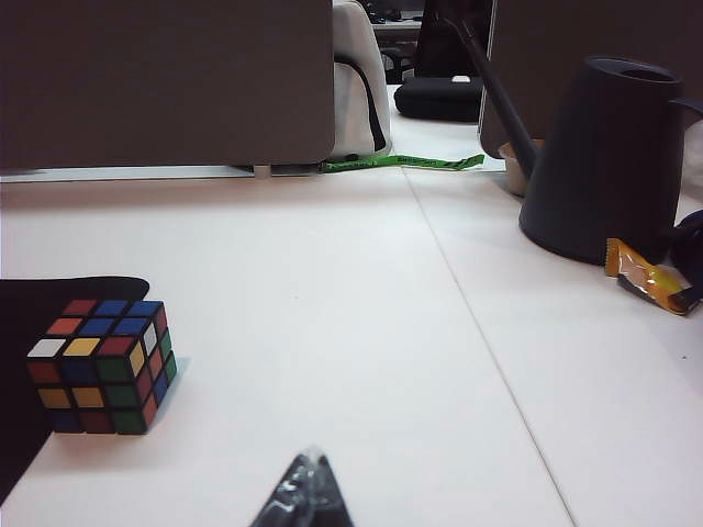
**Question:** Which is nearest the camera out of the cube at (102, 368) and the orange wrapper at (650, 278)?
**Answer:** The cube.

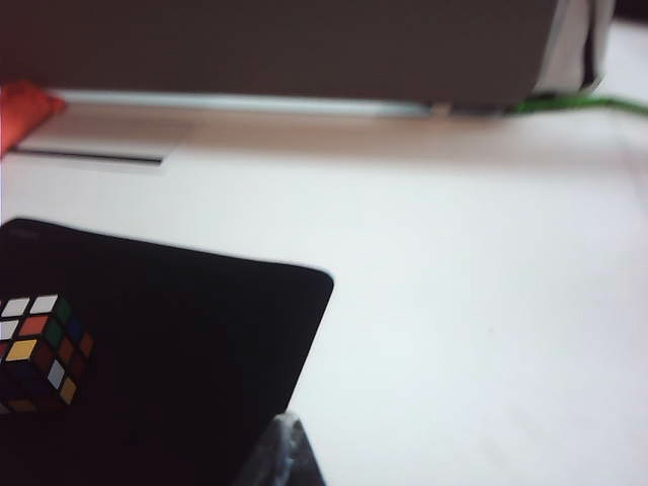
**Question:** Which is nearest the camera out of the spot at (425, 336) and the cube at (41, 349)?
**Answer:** The cube at (41, 349).

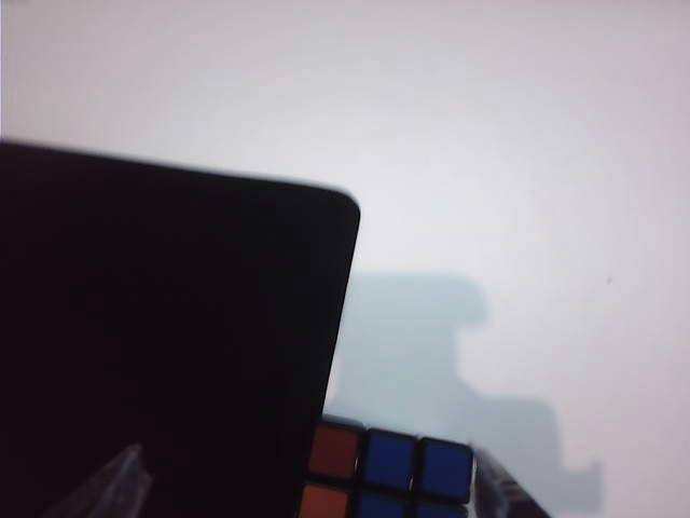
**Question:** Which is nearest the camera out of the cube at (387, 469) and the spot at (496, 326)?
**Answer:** The cube at (387, 469).

